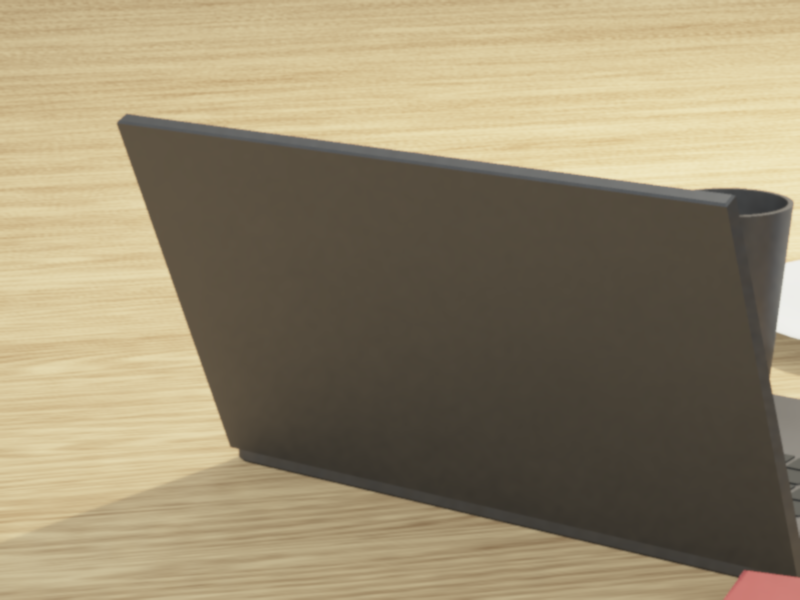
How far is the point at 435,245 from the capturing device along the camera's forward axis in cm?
102.9

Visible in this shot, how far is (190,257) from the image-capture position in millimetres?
1130

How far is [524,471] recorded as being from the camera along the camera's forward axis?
1088mm

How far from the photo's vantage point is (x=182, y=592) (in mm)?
1043

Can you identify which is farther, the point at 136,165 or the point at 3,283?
the point at 3,283

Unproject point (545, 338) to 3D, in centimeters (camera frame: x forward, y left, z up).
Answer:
(102.5, -6.3, -1.7)

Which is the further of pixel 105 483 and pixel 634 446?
pixel 105 483

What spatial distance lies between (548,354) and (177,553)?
0.199 metres

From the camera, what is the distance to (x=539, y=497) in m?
1.093

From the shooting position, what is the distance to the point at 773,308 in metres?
1.296

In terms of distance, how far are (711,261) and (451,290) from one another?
141 millimetres

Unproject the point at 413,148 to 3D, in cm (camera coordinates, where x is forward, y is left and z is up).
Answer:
(193.8, -1.1, 12.4)

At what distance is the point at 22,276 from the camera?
156.6cm

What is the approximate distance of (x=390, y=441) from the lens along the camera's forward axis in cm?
113.0

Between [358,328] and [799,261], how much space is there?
19.50 inches

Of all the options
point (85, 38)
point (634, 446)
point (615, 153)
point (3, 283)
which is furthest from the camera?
point (85, 38)

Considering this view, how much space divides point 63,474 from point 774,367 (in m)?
0.416
